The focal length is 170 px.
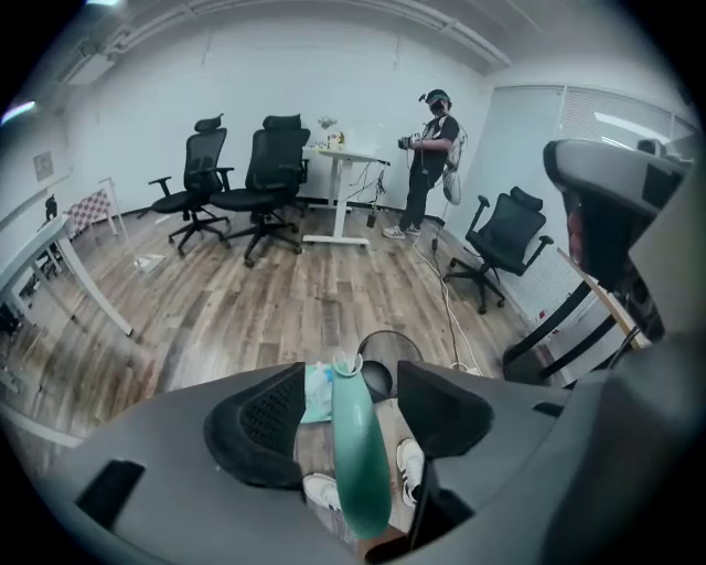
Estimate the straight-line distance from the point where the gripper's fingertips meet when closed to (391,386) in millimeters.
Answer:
709

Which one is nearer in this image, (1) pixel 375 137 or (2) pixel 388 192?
(1) pixel 375 137

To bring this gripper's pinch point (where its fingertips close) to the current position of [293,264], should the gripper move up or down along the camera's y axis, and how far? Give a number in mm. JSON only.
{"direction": "up", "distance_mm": 191}

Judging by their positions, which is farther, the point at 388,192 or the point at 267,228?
the point at 388,192

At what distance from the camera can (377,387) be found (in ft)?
2.176

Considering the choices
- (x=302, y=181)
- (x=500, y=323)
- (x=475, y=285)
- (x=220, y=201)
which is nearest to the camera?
(x=220, y=201)

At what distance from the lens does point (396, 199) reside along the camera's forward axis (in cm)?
236.7

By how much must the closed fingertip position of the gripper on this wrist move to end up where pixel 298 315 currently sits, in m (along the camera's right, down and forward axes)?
(-0.309, 0.125, 0.777)

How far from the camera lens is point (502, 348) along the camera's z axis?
3.019 feet

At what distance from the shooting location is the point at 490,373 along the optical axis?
768mm

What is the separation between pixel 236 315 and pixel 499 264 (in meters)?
1.749

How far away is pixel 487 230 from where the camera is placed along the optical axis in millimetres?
1358

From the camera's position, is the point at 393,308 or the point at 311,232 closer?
the point at 393,308

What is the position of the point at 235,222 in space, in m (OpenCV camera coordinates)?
(-1.292, -0.667, 1.555)

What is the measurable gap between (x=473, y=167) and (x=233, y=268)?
3189mm

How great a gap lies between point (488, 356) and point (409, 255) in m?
1.101

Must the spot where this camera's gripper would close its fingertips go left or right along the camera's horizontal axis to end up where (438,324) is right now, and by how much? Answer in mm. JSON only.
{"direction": "right", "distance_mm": 545}

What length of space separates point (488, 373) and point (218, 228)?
8.391 feet

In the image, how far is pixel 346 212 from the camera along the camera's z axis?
2.180m

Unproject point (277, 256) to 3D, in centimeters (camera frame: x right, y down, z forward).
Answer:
(-59.1, -20.6, 123.2)

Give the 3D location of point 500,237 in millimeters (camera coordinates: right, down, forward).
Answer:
(1416, -433, 1267)

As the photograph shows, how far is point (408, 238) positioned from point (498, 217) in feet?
3.241

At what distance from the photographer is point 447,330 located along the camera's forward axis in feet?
3.180

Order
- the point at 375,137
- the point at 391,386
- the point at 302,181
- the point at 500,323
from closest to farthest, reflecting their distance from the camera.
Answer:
the point at 391,386, the point at 375,137, the point at 500,323, the point at 302,181

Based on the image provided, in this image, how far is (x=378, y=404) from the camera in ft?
2.026

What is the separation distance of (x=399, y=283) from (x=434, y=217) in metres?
2.073

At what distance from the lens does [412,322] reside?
0.973 meters
